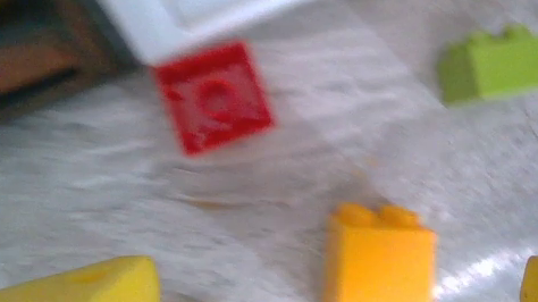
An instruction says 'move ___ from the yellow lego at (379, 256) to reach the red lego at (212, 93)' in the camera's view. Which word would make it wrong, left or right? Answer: right
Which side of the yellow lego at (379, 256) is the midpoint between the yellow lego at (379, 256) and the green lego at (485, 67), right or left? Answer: right
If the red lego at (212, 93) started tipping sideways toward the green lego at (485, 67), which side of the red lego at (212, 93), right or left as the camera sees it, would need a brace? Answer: right
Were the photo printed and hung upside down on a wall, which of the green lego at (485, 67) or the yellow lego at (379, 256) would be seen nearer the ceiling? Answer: the yellow lego
